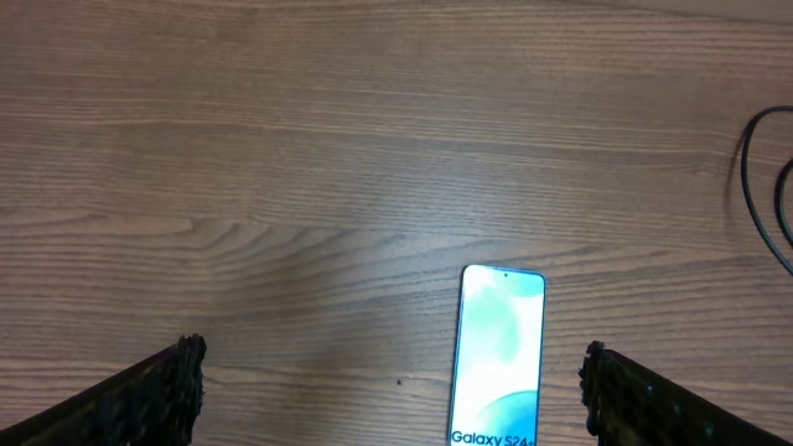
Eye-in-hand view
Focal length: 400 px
> How much lateral travel brings the tool tip in line with the phone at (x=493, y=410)?
right by 8.1 centimetres
> How much further along its pointing direction must the tool tip go to reach the level of the phone?
16.4 centimetres
